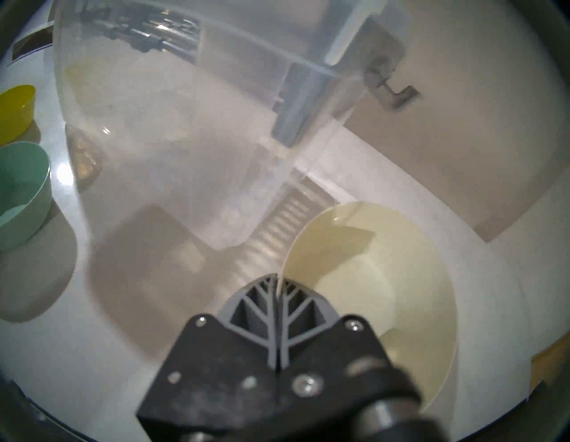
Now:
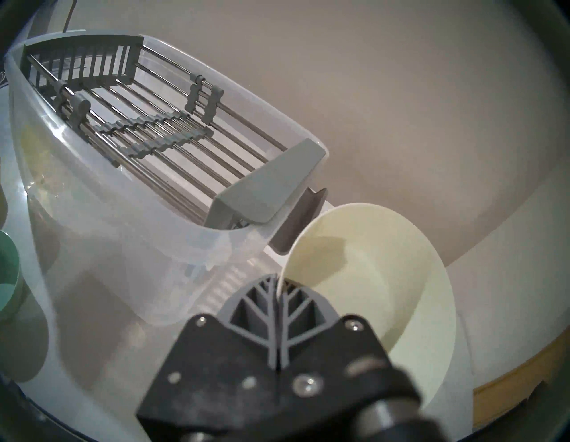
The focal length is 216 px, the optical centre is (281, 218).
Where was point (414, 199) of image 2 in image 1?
[470, 154]
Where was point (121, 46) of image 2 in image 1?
out of view
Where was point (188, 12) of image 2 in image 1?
out of view
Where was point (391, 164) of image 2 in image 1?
[445, 115]
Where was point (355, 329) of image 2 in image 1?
on the gripper
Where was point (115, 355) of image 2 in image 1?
[162, 279]
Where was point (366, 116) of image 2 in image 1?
[415, 64]
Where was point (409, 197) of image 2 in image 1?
[464, 152]
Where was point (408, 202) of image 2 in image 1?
[464, 159]
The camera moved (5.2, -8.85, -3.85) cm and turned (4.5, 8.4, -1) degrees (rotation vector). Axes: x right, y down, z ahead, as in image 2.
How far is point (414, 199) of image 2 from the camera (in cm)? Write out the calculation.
Same point in image 1: (470, 154)
Lens distortion: too large to triangulate
Estimated depth ≈ 87.7 cm
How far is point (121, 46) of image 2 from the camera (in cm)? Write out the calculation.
Same point in image 1: out of view, so can't triangulate
Estimated depth ≈ 27.0 cm
